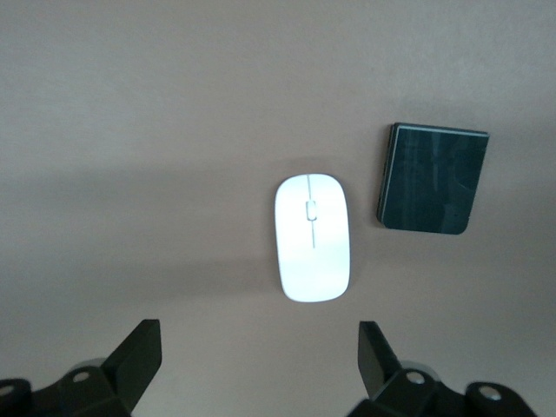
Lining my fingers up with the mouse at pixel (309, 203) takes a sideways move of three centimetres right.
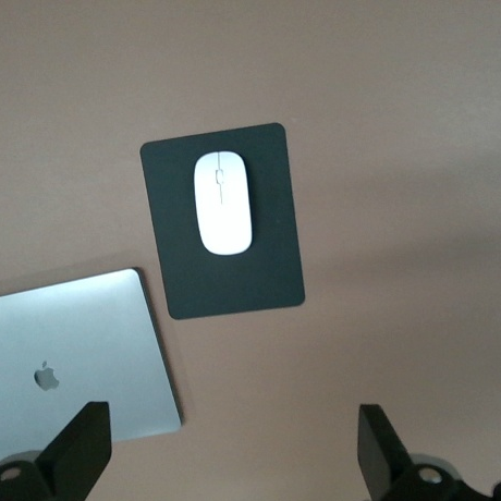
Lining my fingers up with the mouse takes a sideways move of three centimetres left.
